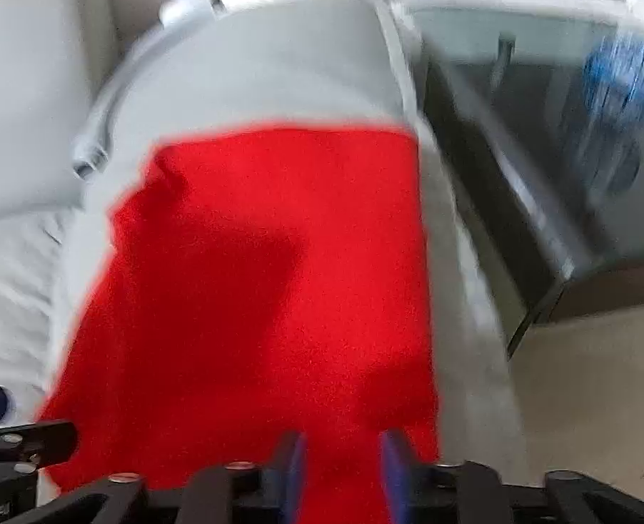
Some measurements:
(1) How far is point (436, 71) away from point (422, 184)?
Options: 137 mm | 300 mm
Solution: 300 mm
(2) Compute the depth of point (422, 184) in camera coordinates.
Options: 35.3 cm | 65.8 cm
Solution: 35.3 cm
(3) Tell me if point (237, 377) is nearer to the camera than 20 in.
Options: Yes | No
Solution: Yes
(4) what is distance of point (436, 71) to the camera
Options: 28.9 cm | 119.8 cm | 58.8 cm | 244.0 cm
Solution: 58.8 cm
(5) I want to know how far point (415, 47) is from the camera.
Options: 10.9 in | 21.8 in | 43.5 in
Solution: 21.8 in
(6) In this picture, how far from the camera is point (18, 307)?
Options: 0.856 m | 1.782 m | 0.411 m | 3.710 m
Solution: 0.411 m
